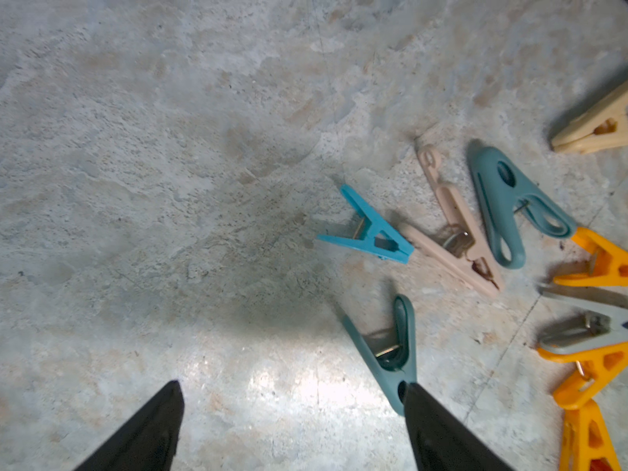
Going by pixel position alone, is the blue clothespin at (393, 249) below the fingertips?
No.
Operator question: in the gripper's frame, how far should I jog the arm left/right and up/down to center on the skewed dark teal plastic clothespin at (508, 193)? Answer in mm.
The alignment correction needed for the skewed dark teal plastic clothespin at (508, 193) in the gripper frame is 103 mm right and 49 mm up.
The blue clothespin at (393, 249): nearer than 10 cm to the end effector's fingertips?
yes
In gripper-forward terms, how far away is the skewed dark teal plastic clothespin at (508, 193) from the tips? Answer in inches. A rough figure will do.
The skewed dark teal plastic clothespin at (508, 193): 2 in.
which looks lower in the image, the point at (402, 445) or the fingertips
In the image, the point at (402, 445) appears lower than the fingertips.
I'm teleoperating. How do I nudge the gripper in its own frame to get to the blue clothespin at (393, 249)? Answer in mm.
Using the gripper's own axes, the move from the fingertips to the blue clothespin at (393, 249) is 52 mm right, 22 mm up and 57 mm forward.
